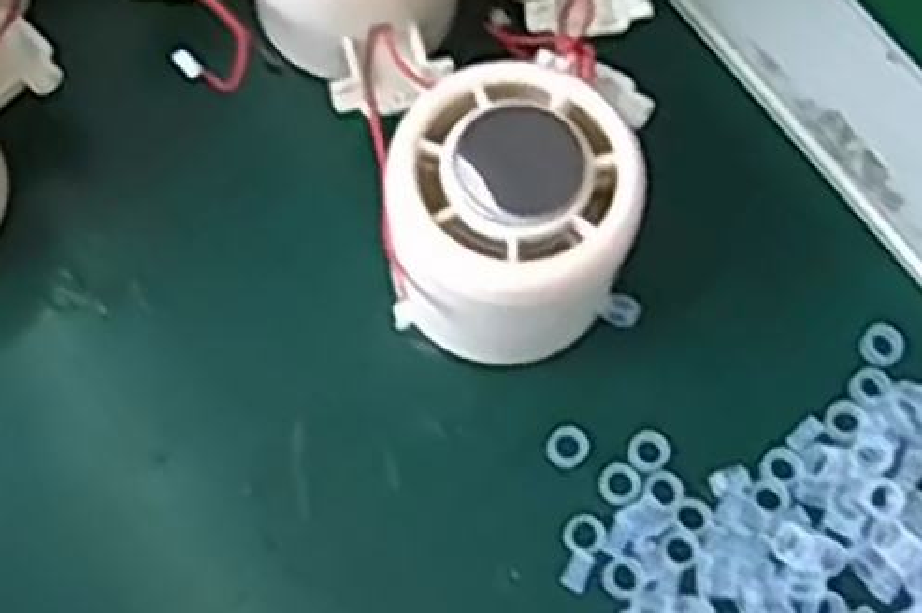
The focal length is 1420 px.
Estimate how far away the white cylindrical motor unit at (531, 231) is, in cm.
33.1
